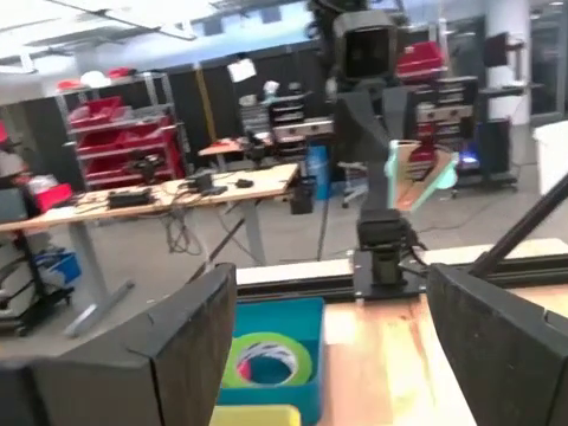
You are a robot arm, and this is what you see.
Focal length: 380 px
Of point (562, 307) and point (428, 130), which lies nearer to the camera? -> Point (428, 130) is nearer.
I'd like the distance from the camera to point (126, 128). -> It's 4261 mm away.
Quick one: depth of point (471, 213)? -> It's about 3078 mm away.
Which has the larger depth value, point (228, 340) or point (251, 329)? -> point (251, 329)
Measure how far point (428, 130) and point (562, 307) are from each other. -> 413 mm
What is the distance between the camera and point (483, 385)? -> 77 mm.
